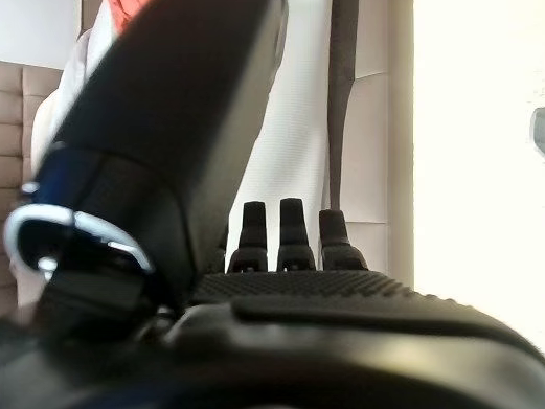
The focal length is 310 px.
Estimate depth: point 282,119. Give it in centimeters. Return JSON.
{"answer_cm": 44.1}
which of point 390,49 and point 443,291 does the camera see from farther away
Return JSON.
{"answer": "point 443,291"}
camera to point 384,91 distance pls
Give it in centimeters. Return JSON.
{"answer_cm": 48.3}
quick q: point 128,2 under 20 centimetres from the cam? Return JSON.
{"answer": false}
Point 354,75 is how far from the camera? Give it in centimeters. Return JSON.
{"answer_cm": 48.0}
